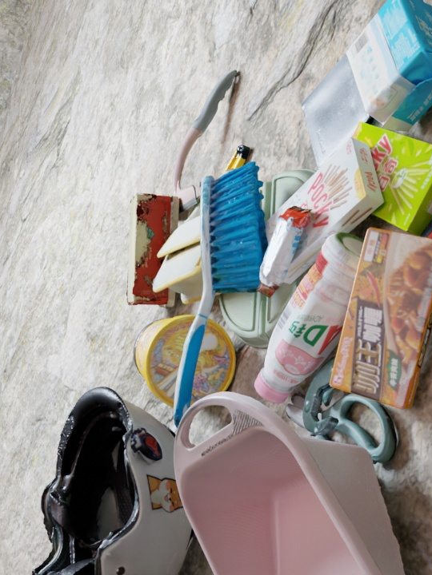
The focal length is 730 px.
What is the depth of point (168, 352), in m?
0.898
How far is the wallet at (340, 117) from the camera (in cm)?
87.7
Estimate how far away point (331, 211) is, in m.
0.780
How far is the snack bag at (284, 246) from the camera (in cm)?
78.5
